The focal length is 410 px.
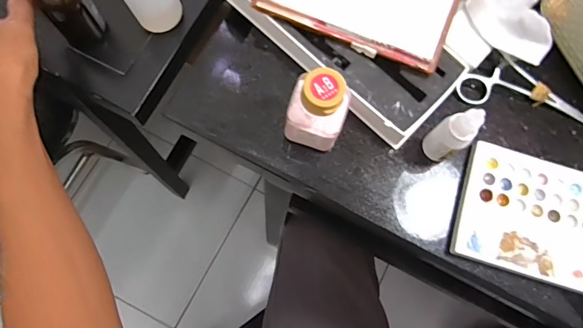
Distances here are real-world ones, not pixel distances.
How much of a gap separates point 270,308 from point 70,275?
298 mm

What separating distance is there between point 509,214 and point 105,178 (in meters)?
0.999

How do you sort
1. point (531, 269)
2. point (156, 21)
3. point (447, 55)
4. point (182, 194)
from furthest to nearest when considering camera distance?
1. point (182, 194)
2. point (156, 21)
3. point (447, 55)
4. point (531, 269)

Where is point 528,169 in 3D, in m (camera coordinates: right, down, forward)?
(0.191, 0.005, 0.336)

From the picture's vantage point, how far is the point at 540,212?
326mm

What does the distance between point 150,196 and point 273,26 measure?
3.083ft

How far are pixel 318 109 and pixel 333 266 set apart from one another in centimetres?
31.9

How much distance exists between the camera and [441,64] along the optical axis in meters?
0.343

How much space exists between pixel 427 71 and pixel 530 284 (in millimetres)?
183

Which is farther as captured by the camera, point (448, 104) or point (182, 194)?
point (182, 194)

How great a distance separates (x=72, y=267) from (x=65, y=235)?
0.088ft

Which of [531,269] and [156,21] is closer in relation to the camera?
[531,269]

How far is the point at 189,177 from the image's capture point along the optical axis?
3.621ft

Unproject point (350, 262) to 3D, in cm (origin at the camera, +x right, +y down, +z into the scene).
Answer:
(8.1, 13.6, 56.6)

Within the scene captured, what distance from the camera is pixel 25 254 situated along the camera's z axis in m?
0.311

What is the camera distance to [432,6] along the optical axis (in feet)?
1.106

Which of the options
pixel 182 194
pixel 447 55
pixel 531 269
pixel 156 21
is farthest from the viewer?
pixel 182 194

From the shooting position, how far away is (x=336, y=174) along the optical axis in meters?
0.335

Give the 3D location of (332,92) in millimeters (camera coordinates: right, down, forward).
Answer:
(28, -47, 278)

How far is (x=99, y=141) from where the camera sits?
0.820 metres

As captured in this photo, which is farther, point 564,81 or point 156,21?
point 156,21

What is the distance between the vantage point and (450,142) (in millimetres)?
305

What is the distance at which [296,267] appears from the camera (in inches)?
21.56
